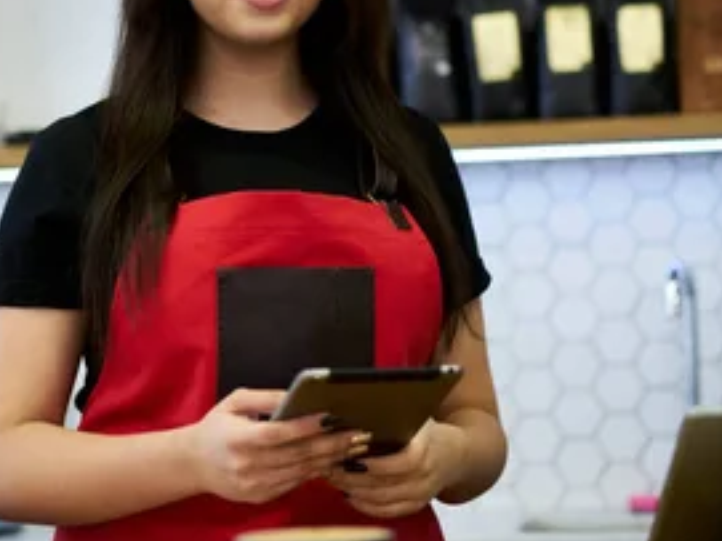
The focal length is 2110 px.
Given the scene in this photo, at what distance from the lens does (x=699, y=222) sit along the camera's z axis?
3.95 meters

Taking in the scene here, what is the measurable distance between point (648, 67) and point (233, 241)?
5.73ft

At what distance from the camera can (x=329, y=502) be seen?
2.12 meters

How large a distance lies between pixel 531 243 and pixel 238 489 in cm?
217

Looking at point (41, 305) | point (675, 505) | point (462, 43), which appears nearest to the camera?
point (675, 505)

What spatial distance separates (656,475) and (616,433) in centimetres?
11

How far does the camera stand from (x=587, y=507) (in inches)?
155

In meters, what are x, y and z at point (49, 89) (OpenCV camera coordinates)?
(-0.61, -0.35, 4.10)

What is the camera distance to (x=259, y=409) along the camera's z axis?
6.15 feet

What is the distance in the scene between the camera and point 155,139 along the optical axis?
86.8 inches

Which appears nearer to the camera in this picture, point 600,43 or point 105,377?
point 105,377

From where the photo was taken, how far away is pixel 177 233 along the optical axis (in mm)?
2186

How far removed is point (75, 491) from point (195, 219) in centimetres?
33

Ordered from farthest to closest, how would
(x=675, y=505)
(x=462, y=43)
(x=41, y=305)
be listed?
(x=462, y=43) → (x=41, y=305) → (x=675, y=505)

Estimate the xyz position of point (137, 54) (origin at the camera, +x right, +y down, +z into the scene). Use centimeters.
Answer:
(-24, -23, 225)

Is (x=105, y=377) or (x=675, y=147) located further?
(x=675, y=147)

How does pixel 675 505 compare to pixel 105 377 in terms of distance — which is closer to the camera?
pixel 675 505

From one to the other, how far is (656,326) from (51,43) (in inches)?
50.6

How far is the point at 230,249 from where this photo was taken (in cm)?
218

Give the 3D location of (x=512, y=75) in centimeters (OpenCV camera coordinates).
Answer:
(27, -35, 379)

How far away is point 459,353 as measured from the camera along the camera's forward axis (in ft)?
7.62

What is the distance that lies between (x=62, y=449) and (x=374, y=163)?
0.50 meters

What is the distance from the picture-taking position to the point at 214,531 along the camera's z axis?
2.11 meters
